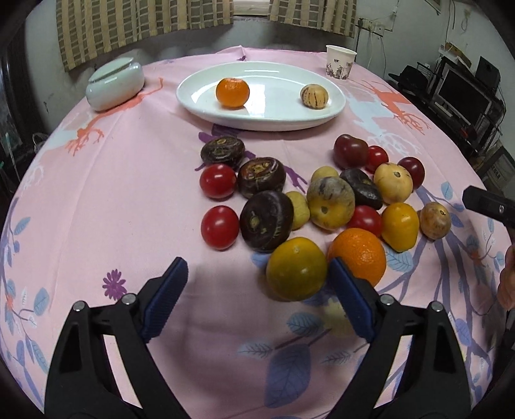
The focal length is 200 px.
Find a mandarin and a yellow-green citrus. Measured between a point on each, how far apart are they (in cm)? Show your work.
Mandarin: pixel (232, 92), depth ~ 22.5 cm
Yellow-green citrus: pixel (296, 268), depth ~ 10.5 cm
Offset across the image ~ 18.8 cm
Depth offset = 22.5 - 10.5 = 12.0 cm
Straight-line distance = sqrt(offset across the image**2 + depth offset**2) = sqrt(18.8**2 + 12.0**2) = 22.3 cm
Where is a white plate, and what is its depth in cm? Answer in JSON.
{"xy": [200, 96], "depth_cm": 27.0}
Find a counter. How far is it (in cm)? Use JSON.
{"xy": [96, 199], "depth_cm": 15.9}
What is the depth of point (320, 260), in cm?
10.9
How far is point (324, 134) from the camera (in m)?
0.233
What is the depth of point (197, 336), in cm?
10.5
